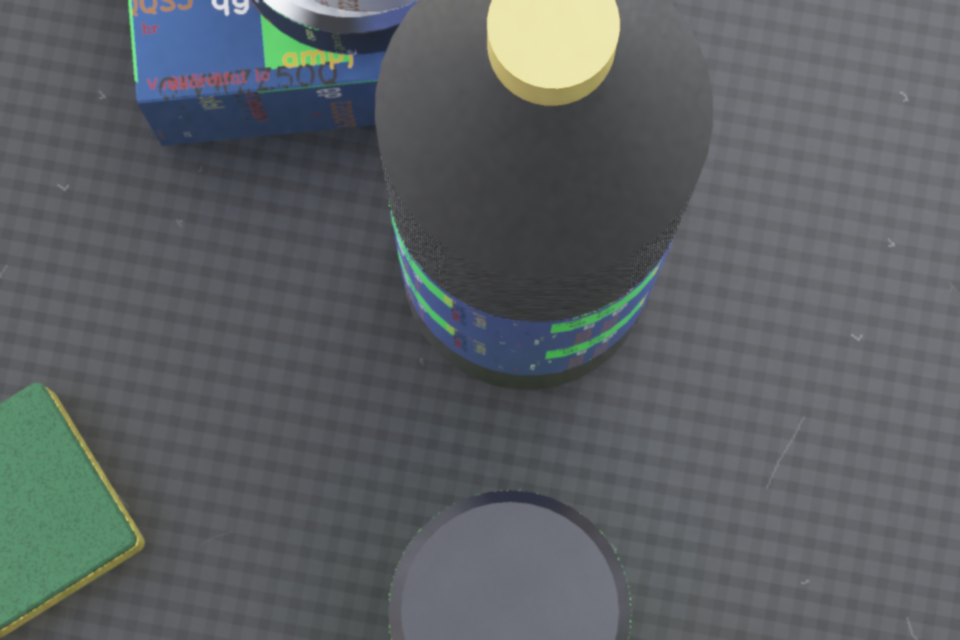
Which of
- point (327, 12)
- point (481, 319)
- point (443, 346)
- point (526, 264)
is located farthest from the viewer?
point (443, 346)

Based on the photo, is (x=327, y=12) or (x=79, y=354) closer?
(x=327, y=12)

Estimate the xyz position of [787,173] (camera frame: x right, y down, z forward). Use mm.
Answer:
(110, -53, 847)

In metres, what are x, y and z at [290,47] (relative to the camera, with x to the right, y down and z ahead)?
(-0.063, -0.091, 0.788)

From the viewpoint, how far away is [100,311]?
33.02 inches

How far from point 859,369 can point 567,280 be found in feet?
0.82

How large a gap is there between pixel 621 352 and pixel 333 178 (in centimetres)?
12.1

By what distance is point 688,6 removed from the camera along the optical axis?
33.71 inches

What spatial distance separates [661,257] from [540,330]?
0.142 ft

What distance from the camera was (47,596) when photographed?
0.80 meters

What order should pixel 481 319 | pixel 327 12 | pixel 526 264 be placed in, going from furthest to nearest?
1. pixel 327 12
2. pixel 481 319
3. pixel 526 264

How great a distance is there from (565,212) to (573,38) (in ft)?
0.21

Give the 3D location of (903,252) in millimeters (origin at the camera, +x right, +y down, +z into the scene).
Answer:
(151, -24, 842)

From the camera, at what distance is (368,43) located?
2.529 feet

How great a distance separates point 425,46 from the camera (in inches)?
23.27

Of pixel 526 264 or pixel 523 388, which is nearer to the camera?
pixel 526 264

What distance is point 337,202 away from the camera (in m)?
0.84

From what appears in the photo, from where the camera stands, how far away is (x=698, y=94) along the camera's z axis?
0.60 m

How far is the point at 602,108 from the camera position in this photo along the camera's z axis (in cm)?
56.1

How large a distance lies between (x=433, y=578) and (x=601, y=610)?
0.170ft

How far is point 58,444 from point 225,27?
15.3 centimetres

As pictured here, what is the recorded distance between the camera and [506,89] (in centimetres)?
54.9
